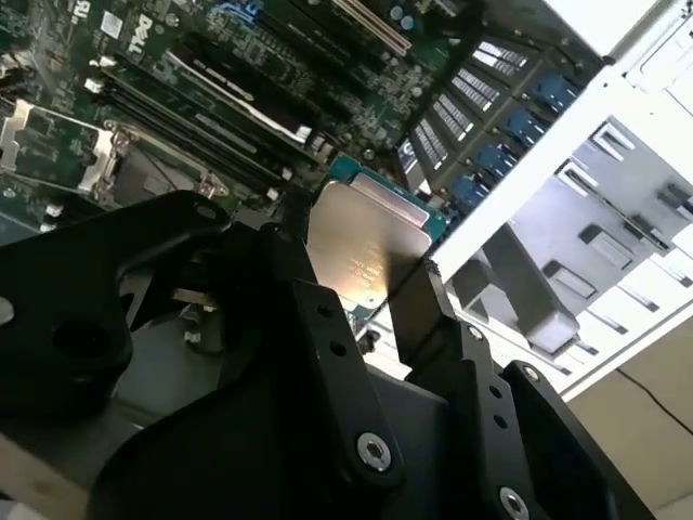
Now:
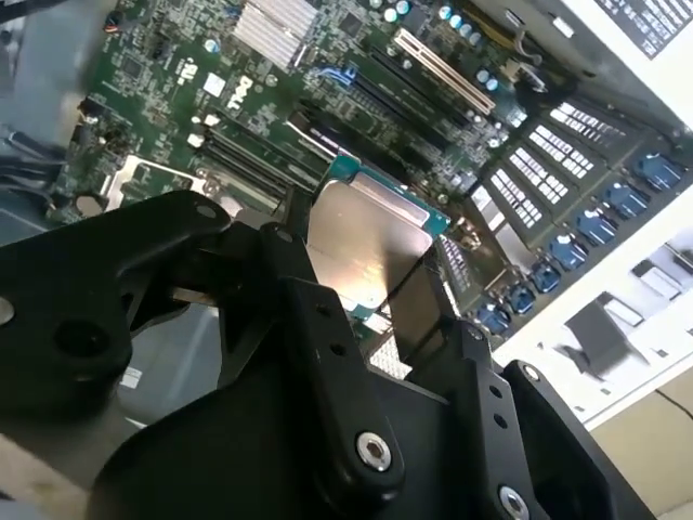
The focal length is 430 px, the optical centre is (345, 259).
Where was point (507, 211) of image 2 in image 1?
[422, 159]
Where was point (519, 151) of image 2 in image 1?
[442, 98]
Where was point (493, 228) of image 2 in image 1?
[406, 173]
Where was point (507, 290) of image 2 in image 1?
hidden
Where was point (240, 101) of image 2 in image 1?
[142, 43]
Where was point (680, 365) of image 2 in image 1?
[640, 343]
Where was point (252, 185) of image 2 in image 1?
[165, 139]
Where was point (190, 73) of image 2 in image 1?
[83, 10]
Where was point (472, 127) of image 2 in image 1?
[392, 73]
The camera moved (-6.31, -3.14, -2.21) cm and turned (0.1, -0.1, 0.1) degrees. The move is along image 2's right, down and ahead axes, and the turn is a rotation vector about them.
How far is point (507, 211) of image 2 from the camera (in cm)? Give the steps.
Same point in image 1: (422, 159)
Lens distortion: small
With the camera's turn undone = (422, 159) rotated by (-0.1, 0.1, -0.1) degrees = (423, 160)
Parallax in x = 423 - 507 = -84 px
Pixels from centre = 423 - 345 = 78 px
Depth = (focal length * move right - pixels from centre * move ahead) / parallax = (430 * (-6.31) - 78 * (-2.21)) / (-84) = (-2713.3 - (-172.38)) / (-84) = -2540.92 / (-84) = 30.2 cm
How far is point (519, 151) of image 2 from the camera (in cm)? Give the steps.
Same point in image 1: (442, 98)
Lens distortion: small
With the camera's turn undone = (442, 98) rotated by (-0.1, 0.1, -0.1) degrees = (442, 99)
Parallax in x = 442 - 519 = -77 px
Pixels from centre = 442 - 345 = 97 px
Depth = (focal length * move right - pixels from centre * move ahead) / parallax = (430 * (-6.31) - 97 * (-2.21)) / (-77) = (-2713.3 - (-214.37)) / (-77) = -2498.93 / (-77) = 32.5 cm
